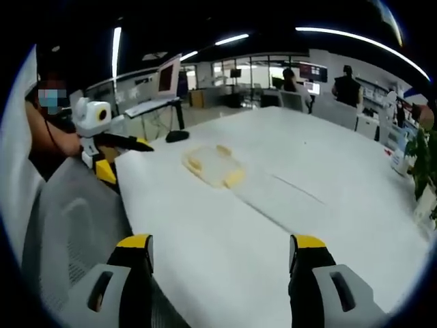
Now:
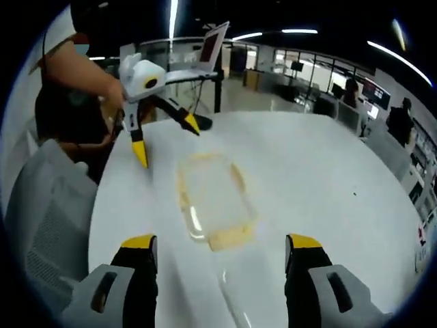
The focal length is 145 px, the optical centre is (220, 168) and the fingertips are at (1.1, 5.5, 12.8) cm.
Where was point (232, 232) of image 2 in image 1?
[234, 176]
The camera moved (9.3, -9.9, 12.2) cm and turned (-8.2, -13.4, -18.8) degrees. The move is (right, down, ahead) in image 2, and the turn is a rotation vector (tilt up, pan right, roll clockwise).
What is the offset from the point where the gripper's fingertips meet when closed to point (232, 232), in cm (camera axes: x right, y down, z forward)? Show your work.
Same point in image 1: (234, 176)
Lens distortion: too large to triangulate
Depth: about 19.8 cm
Right of the camera: about 1.7 cm
Down from the camera: about 9.5 cm
Offset = (right, down, depth) - fingertips = (1.7, 9.5, 19.8) - (1.1, 5.5, 12.8) = (0.6, 4.0, 7.0) cm
Would the fingertips close on that exact spot? no
